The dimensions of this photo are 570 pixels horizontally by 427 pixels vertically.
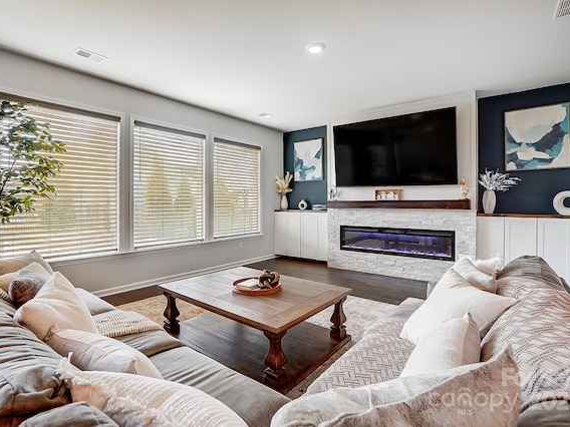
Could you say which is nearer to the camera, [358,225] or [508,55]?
[508,55]

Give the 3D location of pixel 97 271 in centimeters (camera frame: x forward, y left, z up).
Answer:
(365, 233, -72)

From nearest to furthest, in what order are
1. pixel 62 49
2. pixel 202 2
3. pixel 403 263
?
pixel 202 2 < pixel 62 49 < pixel 403 263

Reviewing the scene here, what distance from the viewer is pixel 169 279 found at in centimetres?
440

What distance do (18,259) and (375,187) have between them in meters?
4.65

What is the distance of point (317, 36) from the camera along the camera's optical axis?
105 inches

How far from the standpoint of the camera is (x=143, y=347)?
1.52 m

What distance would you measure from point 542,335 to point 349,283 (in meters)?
3.54

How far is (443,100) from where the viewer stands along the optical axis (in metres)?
4.34

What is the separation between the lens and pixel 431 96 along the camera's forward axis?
14.1ft

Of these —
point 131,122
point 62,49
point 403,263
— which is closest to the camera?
point 62,49

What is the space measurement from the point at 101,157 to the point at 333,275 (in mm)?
3720

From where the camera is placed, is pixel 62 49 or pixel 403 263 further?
pixel 403 263

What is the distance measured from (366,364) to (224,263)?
417 cm

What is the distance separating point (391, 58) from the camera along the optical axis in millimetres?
3122

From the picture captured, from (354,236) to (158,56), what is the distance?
3926 millimetres

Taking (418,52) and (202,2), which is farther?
(418,52)

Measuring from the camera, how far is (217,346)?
7.89ft

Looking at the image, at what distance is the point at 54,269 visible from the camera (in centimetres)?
330

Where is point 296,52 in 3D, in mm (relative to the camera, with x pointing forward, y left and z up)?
(2976, -117, 1632)

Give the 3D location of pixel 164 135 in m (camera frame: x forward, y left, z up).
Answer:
(4.32, 1.78, 1.15)

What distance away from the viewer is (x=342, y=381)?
1.22m

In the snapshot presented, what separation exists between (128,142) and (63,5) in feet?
5.92
